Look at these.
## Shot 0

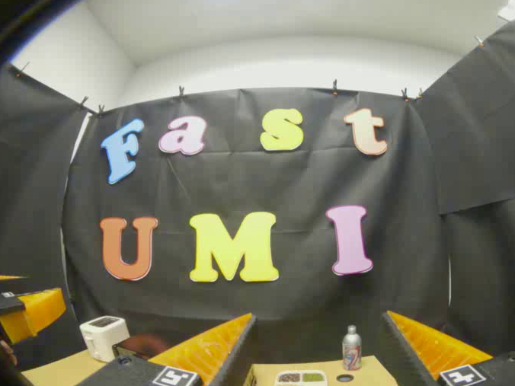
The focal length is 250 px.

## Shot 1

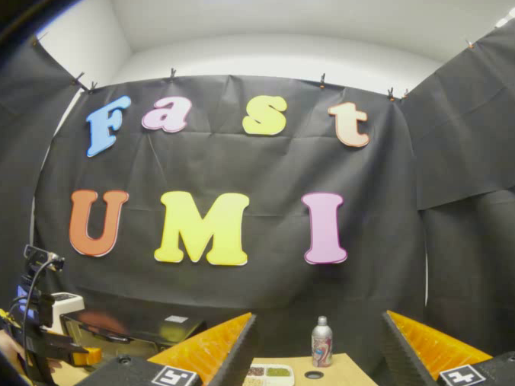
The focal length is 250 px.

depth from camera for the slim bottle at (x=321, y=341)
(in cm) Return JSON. {"answer_cm": 57.6}
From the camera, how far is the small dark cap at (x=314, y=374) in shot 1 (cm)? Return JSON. {"answer_cm": 50.0}
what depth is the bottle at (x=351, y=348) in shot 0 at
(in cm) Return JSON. {"answer_cm": 59.1}
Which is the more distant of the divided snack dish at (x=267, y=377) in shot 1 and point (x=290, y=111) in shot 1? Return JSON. {"answer": "point (x=290, y=111) in shot 1"}
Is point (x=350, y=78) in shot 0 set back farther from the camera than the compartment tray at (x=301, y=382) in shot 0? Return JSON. {"answer": true}
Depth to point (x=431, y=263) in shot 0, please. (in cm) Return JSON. {"answer_cm": 80.2}
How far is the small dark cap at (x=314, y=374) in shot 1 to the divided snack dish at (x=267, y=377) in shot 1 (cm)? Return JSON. {"answer_cm": 14.0}
